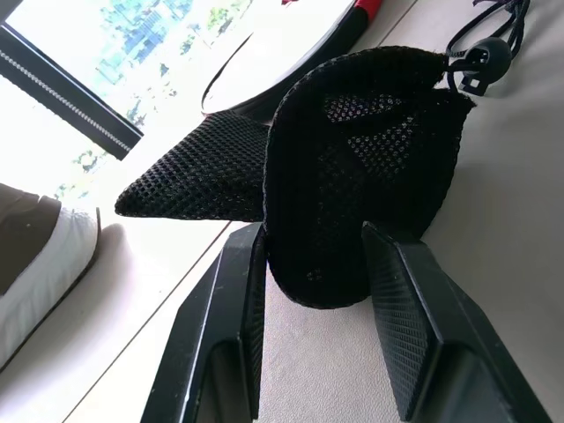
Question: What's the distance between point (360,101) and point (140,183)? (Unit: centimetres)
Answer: 7.4 centimetres

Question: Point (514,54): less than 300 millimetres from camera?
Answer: Yes

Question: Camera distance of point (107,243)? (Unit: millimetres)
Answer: 315 millimetres

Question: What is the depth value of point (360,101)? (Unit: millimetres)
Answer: 112 millimetres

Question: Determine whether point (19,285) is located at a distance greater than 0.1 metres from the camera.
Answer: Yes

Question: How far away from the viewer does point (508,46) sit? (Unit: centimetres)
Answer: 11.0 centimetres

